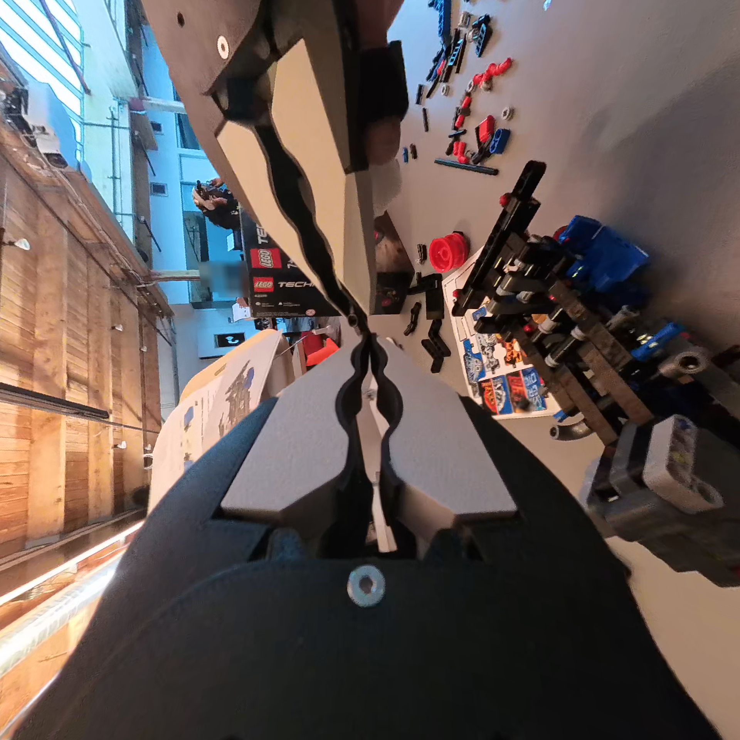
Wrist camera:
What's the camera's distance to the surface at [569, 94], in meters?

0.183

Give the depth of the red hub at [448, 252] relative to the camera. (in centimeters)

28.5

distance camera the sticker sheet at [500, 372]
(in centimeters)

25.9

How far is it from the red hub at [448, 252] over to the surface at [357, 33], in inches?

7.8

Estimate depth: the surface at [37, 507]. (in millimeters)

3432

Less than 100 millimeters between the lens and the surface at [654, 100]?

No

